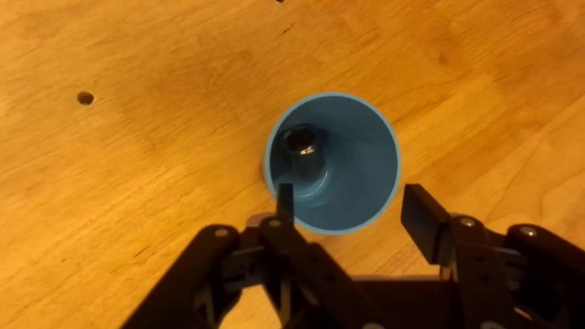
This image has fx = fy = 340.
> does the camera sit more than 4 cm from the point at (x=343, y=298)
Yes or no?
yes
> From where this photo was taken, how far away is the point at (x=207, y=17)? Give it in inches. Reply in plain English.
The point at (x=207, y=17) appears at a camera distance of 9.6 in.
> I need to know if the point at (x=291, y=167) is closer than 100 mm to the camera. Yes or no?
no
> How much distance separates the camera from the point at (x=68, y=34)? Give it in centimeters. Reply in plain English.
The depth of the point at (x=68, y=34) is 22.2 cm.
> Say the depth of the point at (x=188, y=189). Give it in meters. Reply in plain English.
From where the picture was taken, the point at (x=188, y=189) is about 0.237 m away.
